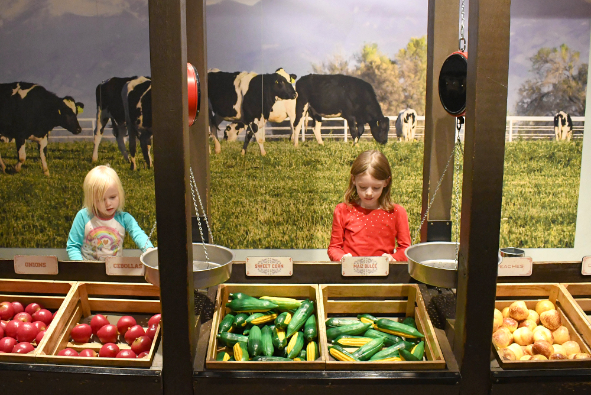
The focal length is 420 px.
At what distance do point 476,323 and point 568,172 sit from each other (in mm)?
3380

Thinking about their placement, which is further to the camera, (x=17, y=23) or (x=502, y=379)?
(x=17, y=23)

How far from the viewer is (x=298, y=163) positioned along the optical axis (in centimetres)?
394

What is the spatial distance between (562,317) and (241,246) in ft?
9.12

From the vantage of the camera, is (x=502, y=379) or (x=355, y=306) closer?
(x=502, y=379)

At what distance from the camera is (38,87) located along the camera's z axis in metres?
3.97

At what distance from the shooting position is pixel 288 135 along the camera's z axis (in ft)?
12.8

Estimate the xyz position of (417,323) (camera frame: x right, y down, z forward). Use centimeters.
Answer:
(54, 55, 185)

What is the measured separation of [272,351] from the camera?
1.67 m

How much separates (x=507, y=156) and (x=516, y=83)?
2.26ft

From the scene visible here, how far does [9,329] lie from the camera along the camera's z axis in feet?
6.06

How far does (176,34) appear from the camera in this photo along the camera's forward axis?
1.32 m

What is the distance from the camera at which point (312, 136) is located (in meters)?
3.91

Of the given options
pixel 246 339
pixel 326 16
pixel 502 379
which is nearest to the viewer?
pixel 502 379

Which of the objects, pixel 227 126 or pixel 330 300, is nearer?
pixel 330 300

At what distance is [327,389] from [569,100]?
12.5 ft

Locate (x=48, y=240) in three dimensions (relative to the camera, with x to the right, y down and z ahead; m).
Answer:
(-2.51, 0.44, 4.29)

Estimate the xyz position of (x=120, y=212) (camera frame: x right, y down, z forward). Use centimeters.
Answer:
(-114, 10, 274)

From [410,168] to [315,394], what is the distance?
284 cm

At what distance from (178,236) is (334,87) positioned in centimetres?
276

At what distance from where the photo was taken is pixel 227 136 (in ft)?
12.8

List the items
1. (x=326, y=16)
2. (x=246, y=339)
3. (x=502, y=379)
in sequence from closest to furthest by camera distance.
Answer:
1. (x=502, y=379)
2. (x=246, y=339)
3. (x=326, y=16)

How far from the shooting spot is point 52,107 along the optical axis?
3998 millimetres
